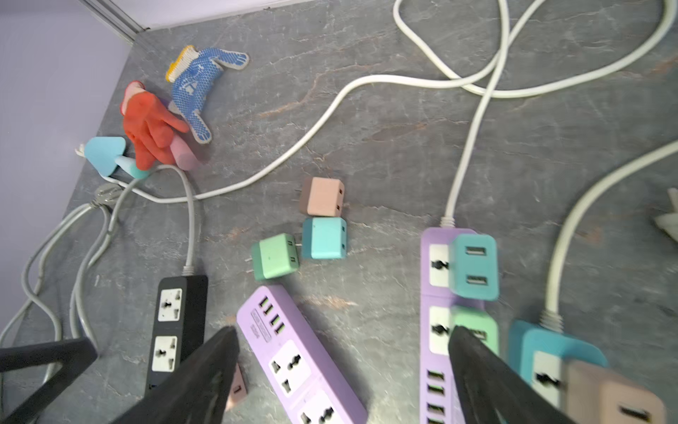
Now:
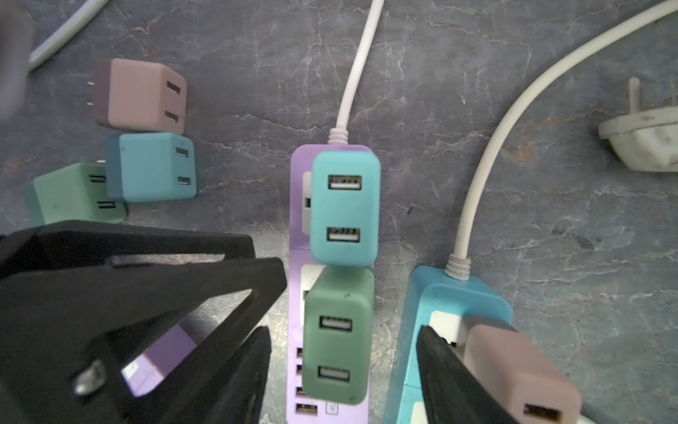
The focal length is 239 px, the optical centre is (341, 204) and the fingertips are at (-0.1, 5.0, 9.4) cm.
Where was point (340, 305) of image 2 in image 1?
[478, 322]
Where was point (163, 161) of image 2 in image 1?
[336, 234]
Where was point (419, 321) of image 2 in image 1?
[524, 357]
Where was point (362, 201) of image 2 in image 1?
[487, 262]
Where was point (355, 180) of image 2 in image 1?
[481, 249]
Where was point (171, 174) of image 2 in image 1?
[339, 243]
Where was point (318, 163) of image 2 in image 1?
[459, 240]
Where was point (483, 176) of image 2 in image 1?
[563, 252]
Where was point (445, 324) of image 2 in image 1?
[547, 362]
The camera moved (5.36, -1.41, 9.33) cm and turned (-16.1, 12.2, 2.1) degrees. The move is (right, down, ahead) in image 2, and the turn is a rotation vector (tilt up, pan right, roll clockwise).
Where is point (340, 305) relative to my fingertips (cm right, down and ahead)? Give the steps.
Same point in image 1: (478, 322)
Lens distortion: small
With the camera's turn undone = (478, 322) rotated by (16.1, -12.2, -2.1) degrees = (411, 237)
Parallax in x = 411 - 340 = 71 px
Pixels from centre = 411 - 341 = 70 px
Depth = (focal length * move right - pixels from centre * move ahead) / parallax = (239 * 5.36 - 70 * 9.33) / 71 = (1281.04 - 653.1) / 71 = 627.94 / 71 = 8.8 cm
Right of the camera ~ -0.1 cm
Down from the camera ~ 3.5 cm
From the fingertips = (right, down, depth) - fingertips = (-0.1, 3.5, 8.8) - (-0.1, 5.0, 9.4) = (0.0, -1.5, -0.6) cm
If I closed now, would that point be between the fingertips? maybe
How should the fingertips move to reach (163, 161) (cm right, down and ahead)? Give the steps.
Same point in image 1: (336, 234)
Lens distortion: small
With the camera's turn undone = (336, 234) rotated by (16.1, -12.2, -2.1) degrees = (283, 167)
Parallax in x = 283 - 163 = 120 px
Pixels from centre = 283 - 341 = -58 px
Depth = (focal length * move right - pixels from centre * move ahead) / parallax = (239 * 5.36 - (-58) * 9.33) / 120 = (1281.04 - (-541.14)) / 120 = 1822.18 / 120 = 15.2 cm
Right of the camera ~ -11.4 cm
Down from the camera ~ -2.6 cm
From the fingertips = (right, down, depth) - fingertips = (-11.4, -2.6, 15.2) - (-0.1, 5.0, 9.4) = (-11.3, -7.6, 5.8) cm
If I closed now, would that point be between the fingertips? no
